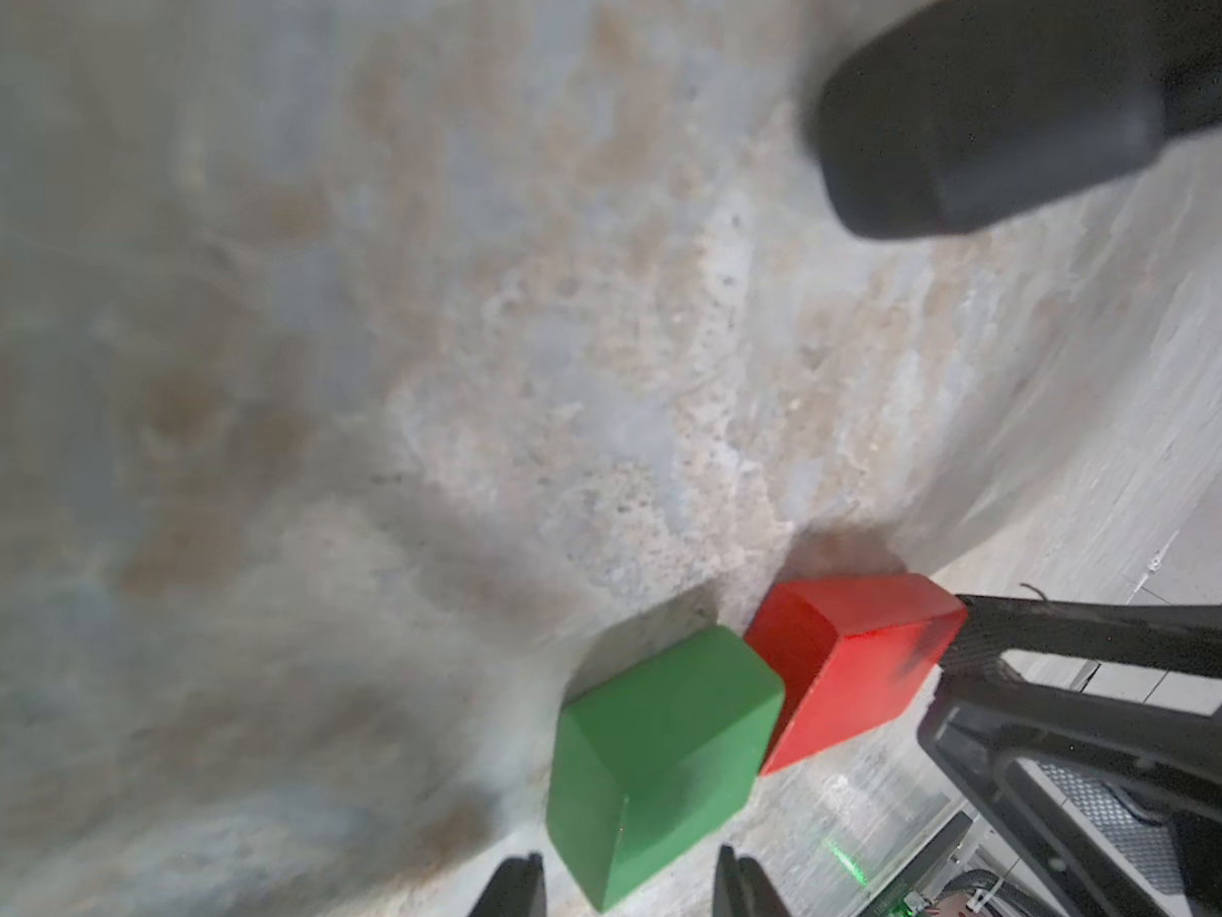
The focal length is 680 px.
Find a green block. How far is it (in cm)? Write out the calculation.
Position in the image: (664, 738)
Edges: (550, 835), (771, 669)
Size in the image = √((771 - 550)² + (835 - 669)²) = 276 px
Actual size ≈ 3.9 cm
Distance = focal length · actual size / size in the image = 680 · 3.9 / 276 = 9.6 cm
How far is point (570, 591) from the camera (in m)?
0.079
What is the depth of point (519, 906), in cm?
8.3
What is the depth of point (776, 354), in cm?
8.0
